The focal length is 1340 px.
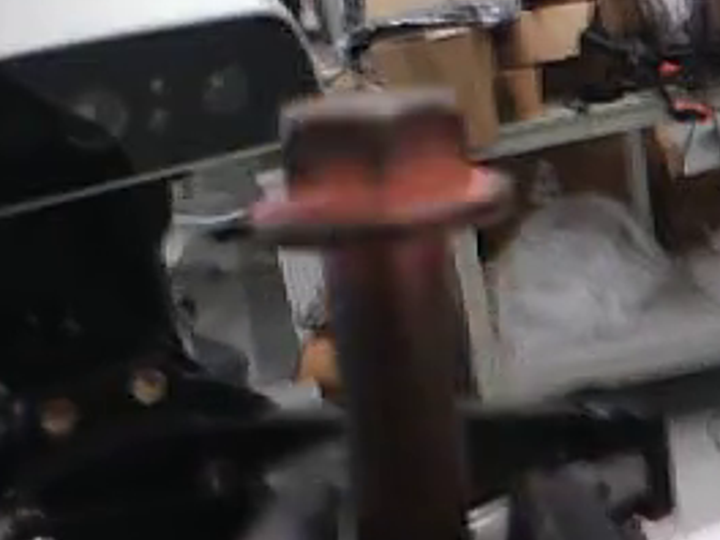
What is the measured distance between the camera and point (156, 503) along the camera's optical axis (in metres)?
0.18

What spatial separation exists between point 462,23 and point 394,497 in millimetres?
2223

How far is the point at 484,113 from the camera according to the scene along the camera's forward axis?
2.33 m

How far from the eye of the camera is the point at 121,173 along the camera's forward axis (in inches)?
6.88

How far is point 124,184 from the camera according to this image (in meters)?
0.18

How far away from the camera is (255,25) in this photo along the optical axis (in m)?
0.17

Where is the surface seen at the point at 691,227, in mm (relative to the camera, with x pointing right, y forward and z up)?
(713, 2840, 91)

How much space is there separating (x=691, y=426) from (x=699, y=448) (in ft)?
0.31

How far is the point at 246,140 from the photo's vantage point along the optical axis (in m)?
0.18

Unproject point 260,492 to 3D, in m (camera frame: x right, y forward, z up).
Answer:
(-0.013, 0.181, -0.030)

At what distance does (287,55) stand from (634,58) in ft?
7.69

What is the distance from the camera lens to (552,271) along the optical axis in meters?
2.61

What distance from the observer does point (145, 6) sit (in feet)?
0.57

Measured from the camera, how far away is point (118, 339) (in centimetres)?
19.9

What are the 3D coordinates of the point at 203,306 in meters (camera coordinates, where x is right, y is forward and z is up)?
(-0.410, 3.524, -0.096)
